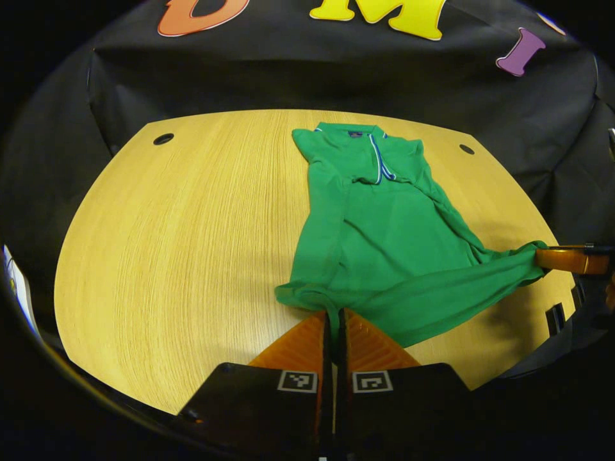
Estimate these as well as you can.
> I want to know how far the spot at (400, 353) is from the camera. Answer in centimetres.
7.8
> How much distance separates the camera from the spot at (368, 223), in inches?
9.6
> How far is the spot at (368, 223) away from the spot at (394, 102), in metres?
0.422
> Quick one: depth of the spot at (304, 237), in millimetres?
234
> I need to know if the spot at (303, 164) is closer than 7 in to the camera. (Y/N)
N
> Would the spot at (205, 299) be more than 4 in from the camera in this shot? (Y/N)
Y
